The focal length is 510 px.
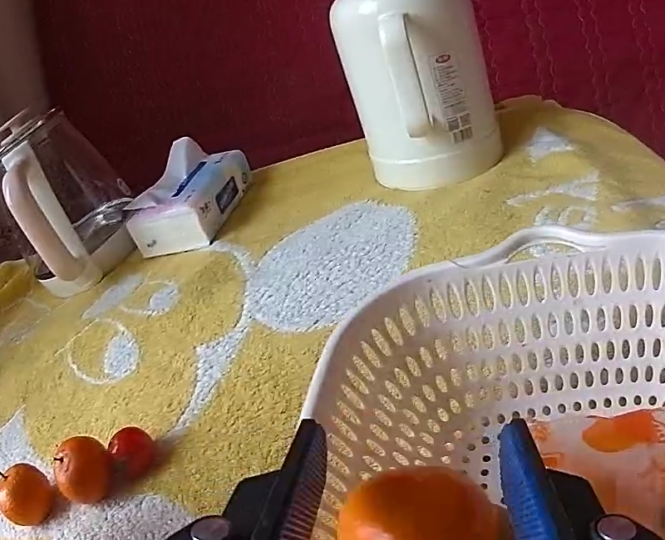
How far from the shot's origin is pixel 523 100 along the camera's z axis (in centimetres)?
52.0

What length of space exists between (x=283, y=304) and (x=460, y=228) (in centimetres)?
13.6

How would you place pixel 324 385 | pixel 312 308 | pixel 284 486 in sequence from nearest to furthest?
1. pixel 284 486
2. pixel 324 385
3. pixel 312 308

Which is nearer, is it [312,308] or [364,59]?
[312,308]

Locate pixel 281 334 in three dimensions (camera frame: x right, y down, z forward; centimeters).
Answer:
(-3.3, 4.1, 32.7)

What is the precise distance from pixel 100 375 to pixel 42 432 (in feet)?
0.217

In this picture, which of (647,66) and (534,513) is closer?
(534,513)

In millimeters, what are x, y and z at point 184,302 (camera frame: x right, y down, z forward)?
(-117, 24, 391)

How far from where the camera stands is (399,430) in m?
0.192

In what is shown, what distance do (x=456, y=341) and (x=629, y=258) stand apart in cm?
7.9

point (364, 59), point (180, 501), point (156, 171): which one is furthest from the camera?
point (156, 171)

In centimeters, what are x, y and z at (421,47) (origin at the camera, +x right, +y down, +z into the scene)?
(6.4, -17.3, 36.6)

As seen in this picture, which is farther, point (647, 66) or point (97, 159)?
point (647, 66)

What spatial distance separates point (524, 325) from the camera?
0.196 meters

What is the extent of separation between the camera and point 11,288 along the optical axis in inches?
22.26

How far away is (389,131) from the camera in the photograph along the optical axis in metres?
0.422

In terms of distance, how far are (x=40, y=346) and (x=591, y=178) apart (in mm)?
518

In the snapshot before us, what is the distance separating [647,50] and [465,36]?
61.0 cm

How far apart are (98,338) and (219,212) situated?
0.566 ft

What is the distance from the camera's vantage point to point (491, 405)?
0.680ft

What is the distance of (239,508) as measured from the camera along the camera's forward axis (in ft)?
0.290

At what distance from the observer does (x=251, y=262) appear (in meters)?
0.421

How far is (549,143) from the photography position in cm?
42.4
